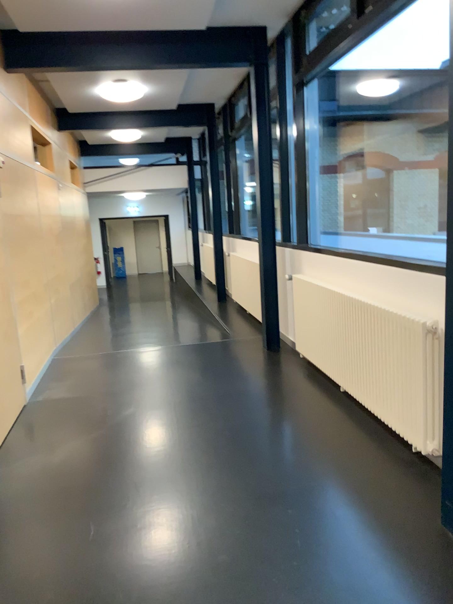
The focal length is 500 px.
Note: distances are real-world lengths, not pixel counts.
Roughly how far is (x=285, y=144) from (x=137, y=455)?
333 cm

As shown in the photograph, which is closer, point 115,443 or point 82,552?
point 82,552

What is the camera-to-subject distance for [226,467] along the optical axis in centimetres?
288

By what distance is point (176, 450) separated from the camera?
3.12 meters

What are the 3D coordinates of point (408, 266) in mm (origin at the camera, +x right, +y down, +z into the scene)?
(1076, -169, 2955)

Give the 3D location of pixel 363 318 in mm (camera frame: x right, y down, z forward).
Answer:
(891, 150, 3244)

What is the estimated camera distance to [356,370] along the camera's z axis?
347 centimetres

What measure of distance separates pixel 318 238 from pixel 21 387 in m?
2.94

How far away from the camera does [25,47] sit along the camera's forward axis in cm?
416

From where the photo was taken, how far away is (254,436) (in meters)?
3.25

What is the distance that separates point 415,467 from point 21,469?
2280 mm

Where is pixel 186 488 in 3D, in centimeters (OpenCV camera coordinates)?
(-21, 103, 268)

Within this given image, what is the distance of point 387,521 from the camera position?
7.49 feet

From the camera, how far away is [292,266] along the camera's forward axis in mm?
4934

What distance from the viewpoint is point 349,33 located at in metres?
3.50

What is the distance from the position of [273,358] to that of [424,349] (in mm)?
2390

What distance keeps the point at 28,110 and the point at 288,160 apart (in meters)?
2.58

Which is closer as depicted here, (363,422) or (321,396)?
(363,422)

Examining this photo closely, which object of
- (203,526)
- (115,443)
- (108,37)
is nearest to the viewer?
(203,526)

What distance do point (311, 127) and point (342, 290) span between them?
200 cm

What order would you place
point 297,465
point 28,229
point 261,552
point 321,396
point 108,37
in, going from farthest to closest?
point 28,229
point 108,37
point 321,396
point 297,465
point 261,552

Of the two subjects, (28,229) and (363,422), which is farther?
(28,229)

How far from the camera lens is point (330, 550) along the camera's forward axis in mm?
2125
